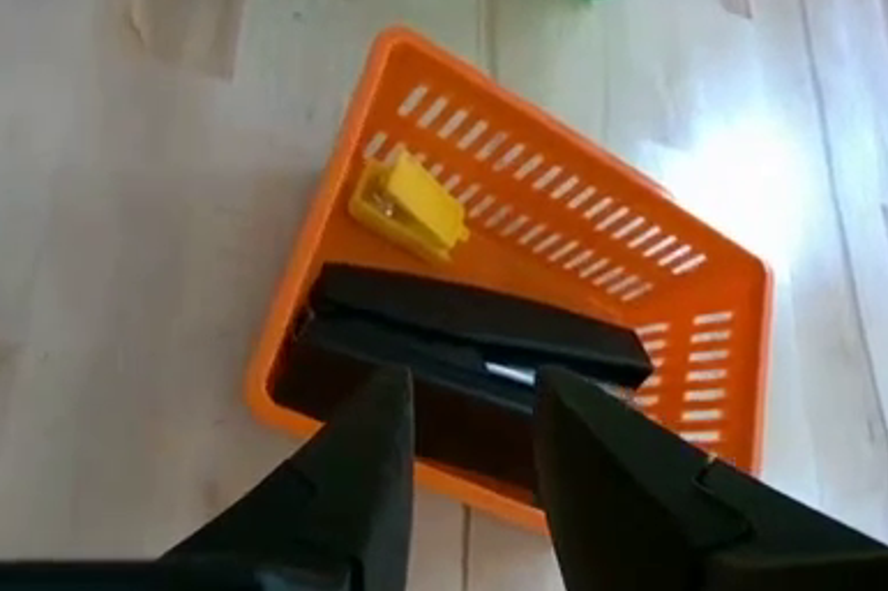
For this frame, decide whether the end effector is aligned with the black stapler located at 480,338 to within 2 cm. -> No
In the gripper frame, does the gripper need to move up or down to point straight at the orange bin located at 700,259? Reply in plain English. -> For pointing at the orange bin located at 700,259, the required vertical shift in the end effector's frame is down.
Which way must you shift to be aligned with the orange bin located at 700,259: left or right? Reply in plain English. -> Aligning the TCP with the orange bin located at 700,259 requires a shift to the right.
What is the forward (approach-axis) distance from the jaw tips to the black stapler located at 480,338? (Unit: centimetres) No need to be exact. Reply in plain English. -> Along the tool axis, the black stapler located at 480,338 sits beyond the tool tip by 10 cm.
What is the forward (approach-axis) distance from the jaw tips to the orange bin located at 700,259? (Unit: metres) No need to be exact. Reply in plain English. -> Projected onto the approach axis, the distance from the fingertips to the orange bin located at 700,259 comes to 0.14 m.
